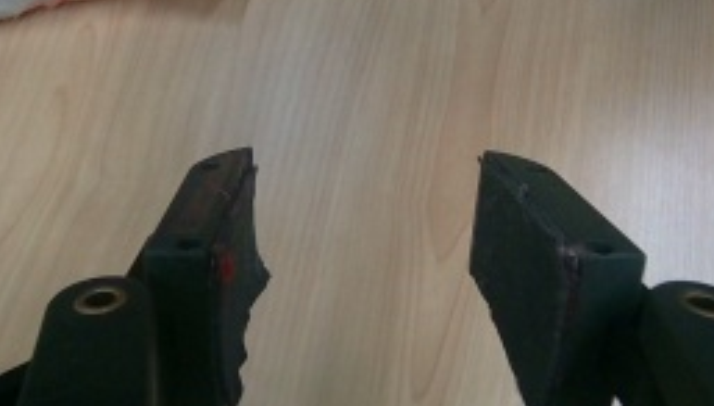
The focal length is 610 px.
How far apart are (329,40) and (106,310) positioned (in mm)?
262

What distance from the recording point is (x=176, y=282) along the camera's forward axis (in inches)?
2.81

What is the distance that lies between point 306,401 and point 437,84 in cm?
15.7

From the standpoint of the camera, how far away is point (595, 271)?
78 mm

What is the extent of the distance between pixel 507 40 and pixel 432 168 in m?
0.07

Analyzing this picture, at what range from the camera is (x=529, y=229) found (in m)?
0.09

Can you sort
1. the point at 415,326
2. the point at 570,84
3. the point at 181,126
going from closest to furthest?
the point at 415,326 → the point at 570,84 → the point at 181,126

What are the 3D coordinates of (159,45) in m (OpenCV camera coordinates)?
(-0.110, -0.088, 0.326)

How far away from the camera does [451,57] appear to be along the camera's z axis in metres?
0.30

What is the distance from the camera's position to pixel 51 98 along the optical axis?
0.33 meters

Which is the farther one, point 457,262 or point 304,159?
point 304,159

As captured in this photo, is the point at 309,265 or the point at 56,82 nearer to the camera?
the point at 309,265

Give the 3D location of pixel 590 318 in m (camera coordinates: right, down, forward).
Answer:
(0.030, 0.015, 0.080)

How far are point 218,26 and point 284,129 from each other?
0.253 feet

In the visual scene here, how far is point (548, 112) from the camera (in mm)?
281

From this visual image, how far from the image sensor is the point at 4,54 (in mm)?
343

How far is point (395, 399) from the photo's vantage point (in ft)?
0.83

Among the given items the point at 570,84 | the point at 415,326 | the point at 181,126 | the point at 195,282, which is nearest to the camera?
the point at 195,282

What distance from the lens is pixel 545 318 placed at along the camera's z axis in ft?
0.28

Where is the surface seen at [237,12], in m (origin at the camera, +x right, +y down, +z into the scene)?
(-0.066, -0.105, 0.324)

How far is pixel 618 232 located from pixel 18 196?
31.5 centimetres

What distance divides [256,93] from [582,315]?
0.825 ft

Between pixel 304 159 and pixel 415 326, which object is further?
pixel 304 159
